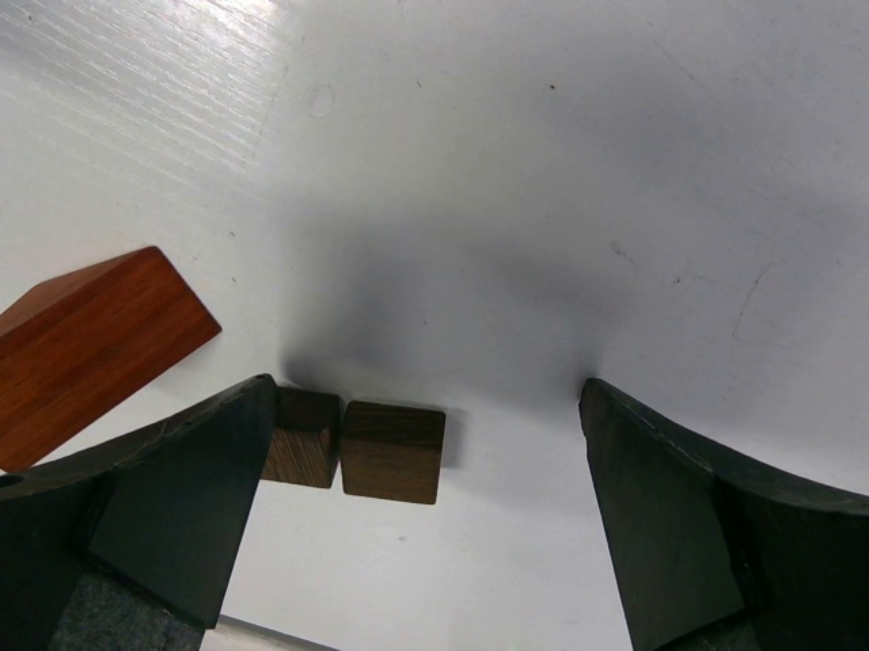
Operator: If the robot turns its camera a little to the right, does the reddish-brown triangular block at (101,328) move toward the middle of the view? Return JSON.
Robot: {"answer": "no"}
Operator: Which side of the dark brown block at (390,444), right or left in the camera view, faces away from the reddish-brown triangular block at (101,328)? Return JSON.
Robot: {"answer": "right"}
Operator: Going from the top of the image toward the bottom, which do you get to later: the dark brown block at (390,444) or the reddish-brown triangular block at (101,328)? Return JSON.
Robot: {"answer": "the dark brown block"}
